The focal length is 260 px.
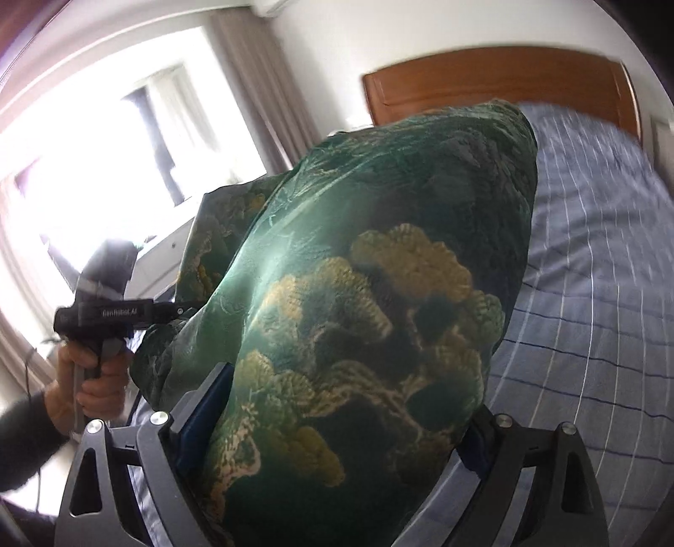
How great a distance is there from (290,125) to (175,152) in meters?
1.261

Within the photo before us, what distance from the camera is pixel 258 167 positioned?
2047 millimetres

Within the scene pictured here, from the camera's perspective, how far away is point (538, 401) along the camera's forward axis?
0.537 ft

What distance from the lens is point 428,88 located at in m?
1.144

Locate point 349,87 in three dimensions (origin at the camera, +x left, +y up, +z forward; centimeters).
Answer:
(-14.7, 160.7, 156.2)

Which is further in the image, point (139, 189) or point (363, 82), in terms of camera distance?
point (139, 189)

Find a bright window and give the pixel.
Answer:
(105, 177)

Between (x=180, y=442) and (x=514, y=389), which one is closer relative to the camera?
(x=180, y=442)

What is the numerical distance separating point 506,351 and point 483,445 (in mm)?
213

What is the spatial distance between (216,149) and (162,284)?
5.013 feet

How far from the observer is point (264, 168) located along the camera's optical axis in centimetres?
200.9

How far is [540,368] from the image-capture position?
185 mm

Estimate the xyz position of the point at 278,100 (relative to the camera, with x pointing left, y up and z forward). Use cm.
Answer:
(46.1, 166.3, 176.3)

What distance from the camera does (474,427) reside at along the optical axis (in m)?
0.069

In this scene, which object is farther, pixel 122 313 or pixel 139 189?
pixel 139 189

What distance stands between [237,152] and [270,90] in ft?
2.234

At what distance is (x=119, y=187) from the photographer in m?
1.758

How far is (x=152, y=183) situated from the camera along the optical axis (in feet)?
6.506
